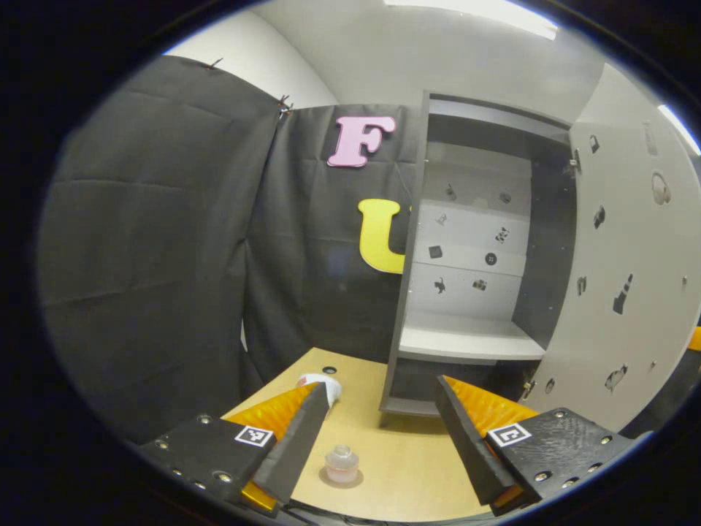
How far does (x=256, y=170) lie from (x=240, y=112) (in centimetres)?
36.5

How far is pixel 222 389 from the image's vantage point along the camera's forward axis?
790 mm

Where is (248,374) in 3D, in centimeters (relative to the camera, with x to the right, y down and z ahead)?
(-54.8, 64.0, 99.6)

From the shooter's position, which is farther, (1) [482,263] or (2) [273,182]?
(2) [273,182]

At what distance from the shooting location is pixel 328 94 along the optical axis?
6.172 feet

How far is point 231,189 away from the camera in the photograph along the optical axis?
87.2 cm

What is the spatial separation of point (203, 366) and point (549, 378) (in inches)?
45.16

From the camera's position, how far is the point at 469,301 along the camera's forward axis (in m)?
0.649

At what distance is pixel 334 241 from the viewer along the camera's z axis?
3.079 feet

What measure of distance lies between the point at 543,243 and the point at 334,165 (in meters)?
0.878

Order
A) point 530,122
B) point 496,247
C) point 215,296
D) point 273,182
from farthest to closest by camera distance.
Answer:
point 273,182
point 215,296
point 496,247
point 530,122

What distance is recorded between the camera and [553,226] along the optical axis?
0.418 meters

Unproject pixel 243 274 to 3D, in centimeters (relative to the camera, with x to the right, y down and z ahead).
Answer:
(-48.5, 5.5, 97.2)

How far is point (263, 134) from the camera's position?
962 mm

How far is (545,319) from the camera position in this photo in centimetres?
39.3

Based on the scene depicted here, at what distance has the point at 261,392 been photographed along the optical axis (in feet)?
2.090

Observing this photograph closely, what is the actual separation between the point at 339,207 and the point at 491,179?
598mm

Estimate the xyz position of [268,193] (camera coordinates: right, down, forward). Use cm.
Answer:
(-39.0, -36.5, 99.7)

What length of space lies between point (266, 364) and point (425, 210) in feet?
3.580

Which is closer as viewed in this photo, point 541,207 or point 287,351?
point 541,207

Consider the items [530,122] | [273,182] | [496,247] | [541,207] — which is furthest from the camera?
[273,182]

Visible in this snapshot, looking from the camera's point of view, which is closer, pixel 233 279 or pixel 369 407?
pixel 369 407

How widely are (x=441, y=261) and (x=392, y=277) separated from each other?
0.827 ft
